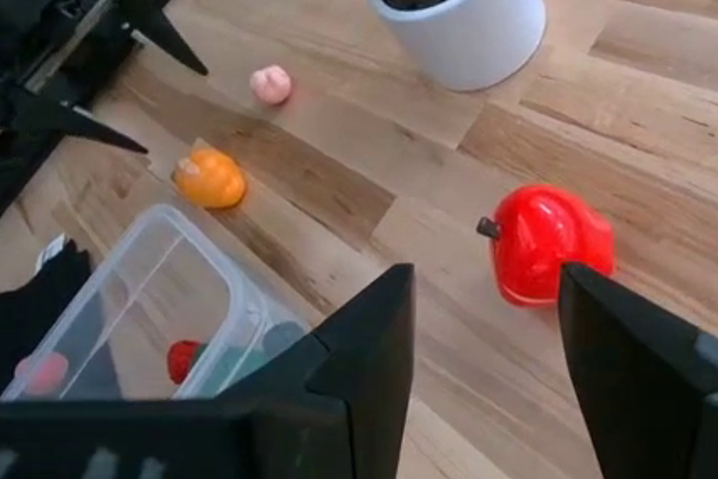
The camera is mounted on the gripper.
**Question:** Is the white pot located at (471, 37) within 4 centimetres of the gripper's line of approach? Write 1 for yes and 0 for no.
**Answer:** 1

**Question:** Project the fingertip-to-white pot vector onto the approach axis: how long is it?
**Answer:** around 23.8 centimetres

**Question:** Please say distance from gripper finger tip until the red toy fruit located at (550, 231).
**Answer:** around 14.2 centimetres

